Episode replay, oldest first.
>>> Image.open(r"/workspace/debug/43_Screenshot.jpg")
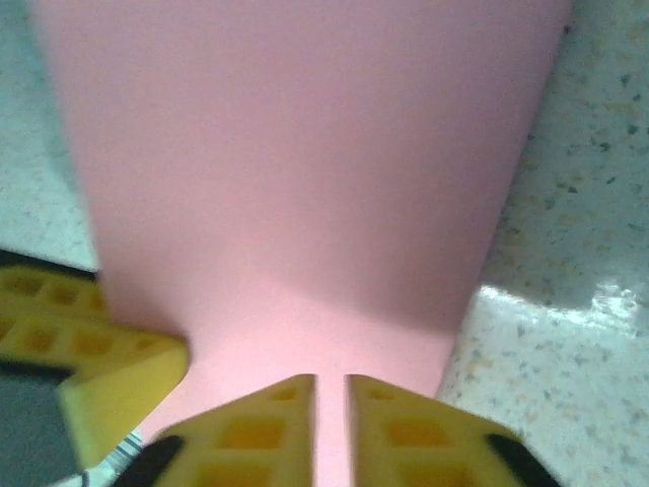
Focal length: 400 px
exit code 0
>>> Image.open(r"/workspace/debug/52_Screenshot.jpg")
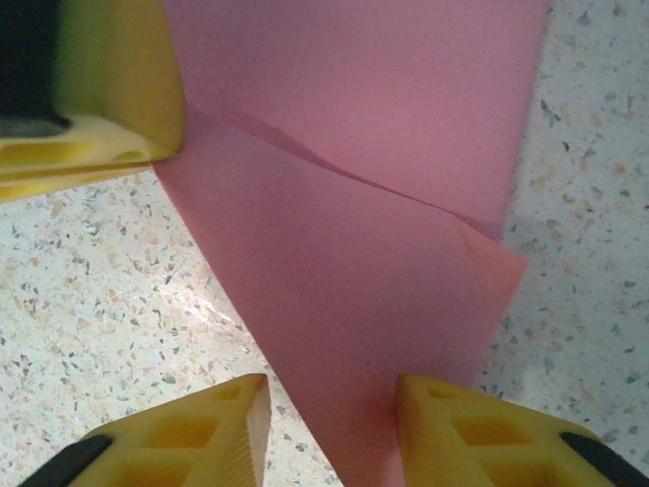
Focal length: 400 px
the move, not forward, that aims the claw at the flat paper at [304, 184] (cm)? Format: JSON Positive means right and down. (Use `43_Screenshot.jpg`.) {"right_cm": -0.7, "down_cm": -4.3}
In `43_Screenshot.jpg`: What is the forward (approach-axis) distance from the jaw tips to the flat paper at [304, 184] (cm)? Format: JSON {"value_cm": 2.5}
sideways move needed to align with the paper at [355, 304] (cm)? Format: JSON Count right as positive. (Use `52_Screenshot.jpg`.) {"right_cm": 0.6}
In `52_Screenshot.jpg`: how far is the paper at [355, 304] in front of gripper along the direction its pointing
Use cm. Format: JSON {"value_cm": 1.7}
